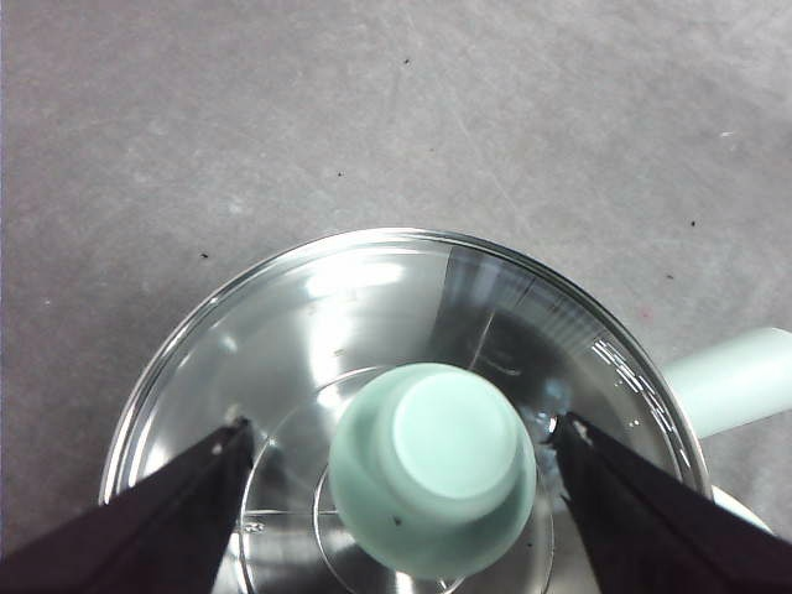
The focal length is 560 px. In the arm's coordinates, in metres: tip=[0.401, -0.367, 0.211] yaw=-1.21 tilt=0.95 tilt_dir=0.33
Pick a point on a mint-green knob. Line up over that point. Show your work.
Mint-green knob: pixel (434, 464)
Going straight down, the gripper lands at: (409, 432)
Gap right in the image ≈ 0.004 m
Gap up in the image ≈ -0.009 m
Image right, in the arm's axes = (cos(yaw), sin(yaw)) = (cos(-1.21), sin(-1.21)) = (0.353, -0.936)
Image up, in the arm's axes = (-sin(yaw), cos(yaw)) = (0.936, 0.353)
Move = gap right × image right + gap up × image up = 0.004 × (0.353, -0.936) + (-0.009) × (0.936, 0.353) = (-0.007, -0.007) m
Target = tip + move = (0.401, -0.367) + (-0.007, -0.007) = (0.394, -0.374) m
Length of the move = √((-0.007)² + (-0.007)²) = 0.010 m
Already lined up (within 0.02 m)? 0.010 < 0.02, so yes
